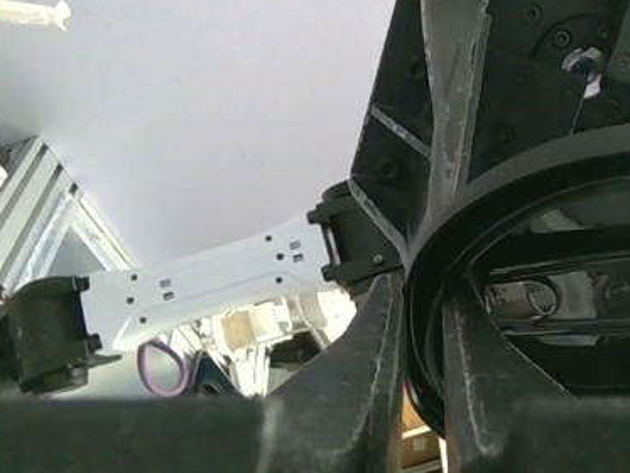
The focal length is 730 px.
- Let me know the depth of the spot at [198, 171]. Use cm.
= 93.6
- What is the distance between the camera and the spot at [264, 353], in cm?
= 132.2
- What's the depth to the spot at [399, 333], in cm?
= 11.1
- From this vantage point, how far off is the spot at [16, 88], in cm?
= 86.4
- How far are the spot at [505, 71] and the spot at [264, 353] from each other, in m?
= 1.150
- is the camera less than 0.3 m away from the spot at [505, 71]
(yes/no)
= yes
